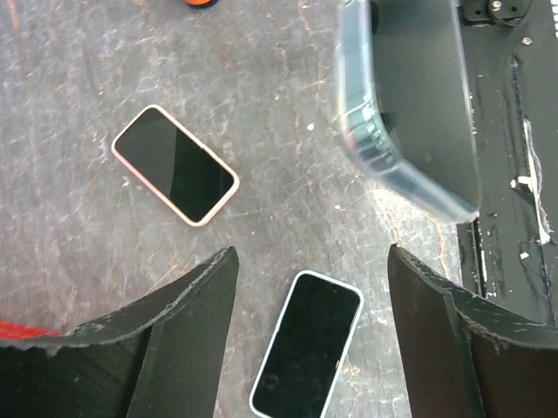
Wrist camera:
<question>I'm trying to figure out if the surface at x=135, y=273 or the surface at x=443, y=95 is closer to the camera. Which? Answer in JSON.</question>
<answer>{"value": "surface at x=443, y=95"}</answer>
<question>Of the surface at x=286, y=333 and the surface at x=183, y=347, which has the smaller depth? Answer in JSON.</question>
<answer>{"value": "surface at x=183, y=347"}</answer>
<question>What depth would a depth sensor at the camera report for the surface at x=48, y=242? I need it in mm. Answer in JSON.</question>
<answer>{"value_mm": 466}</answer>
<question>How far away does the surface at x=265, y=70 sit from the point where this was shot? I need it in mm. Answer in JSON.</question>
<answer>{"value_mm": 455}</answer>
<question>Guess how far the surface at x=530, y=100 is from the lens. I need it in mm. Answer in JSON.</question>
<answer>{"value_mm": 386}</answer>
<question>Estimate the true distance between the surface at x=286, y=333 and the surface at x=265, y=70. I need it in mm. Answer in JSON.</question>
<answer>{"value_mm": 303}</answer>
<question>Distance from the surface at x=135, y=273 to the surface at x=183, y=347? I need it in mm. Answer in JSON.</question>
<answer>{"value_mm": 376}</answer>
